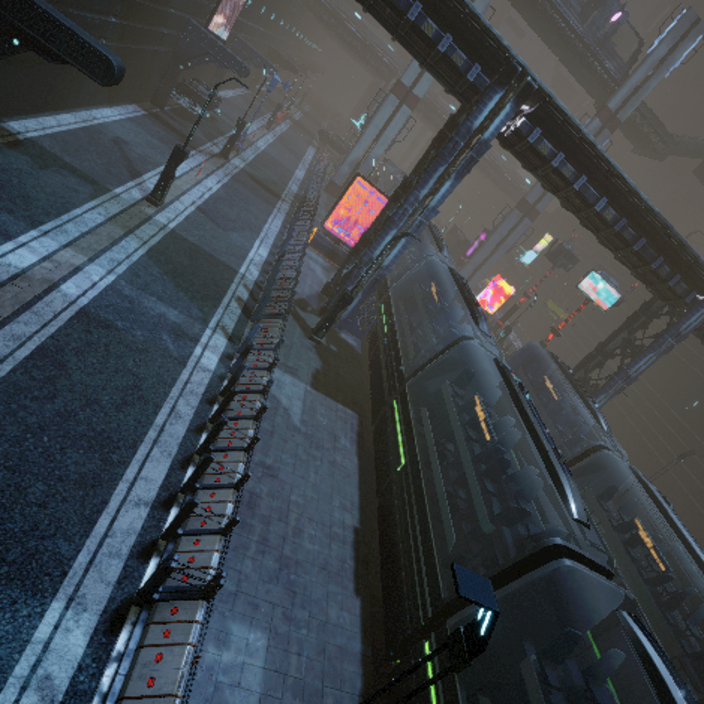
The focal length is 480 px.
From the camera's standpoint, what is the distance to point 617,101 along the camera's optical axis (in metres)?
37.7

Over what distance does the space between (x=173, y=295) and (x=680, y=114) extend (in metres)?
91.6

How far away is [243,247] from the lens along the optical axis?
72.7ft

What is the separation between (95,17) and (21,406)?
16071 millimetres

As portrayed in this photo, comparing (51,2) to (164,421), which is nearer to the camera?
(164,421)

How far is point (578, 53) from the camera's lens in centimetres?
3770

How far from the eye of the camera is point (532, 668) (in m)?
7.06

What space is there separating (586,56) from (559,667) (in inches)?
1736

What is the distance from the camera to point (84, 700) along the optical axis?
679 cm

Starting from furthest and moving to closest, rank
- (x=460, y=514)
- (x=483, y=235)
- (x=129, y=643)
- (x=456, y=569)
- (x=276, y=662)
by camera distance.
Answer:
(x=483, y=235) → (x=460, y=514) → (x=276, y=662) → (x=129, y=643) → (x=456, y=569)

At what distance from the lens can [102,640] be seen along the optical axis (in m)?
7.47

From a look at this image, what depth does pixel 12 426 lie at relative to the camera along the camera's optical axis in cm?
938

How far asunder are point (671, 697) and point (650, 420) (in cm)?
3411

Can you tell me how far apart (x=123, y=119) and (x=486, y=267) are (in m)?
30.8

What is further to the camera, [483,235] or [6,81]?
[483,235]

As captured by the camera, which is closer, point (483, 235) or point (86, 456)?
point (86, 456)

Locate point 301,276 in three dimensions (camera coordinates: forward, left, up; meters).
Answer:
(23.97, 2.30, 3.59)

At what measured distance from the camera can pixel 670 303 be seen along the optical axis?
2142 cm

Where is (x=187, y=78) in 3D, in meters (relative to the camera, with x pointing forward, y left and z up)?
(31.43, 9.72, 16.47)

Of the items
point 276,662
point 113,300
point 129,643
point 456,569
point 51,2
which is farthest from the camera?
point 51,2

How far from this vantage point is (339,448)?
15.0 m

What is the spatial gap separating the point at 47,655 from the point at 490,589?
21.2 feet

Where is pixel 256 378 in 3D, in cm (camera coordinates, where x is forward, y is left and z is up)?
(1408, 265, -81)
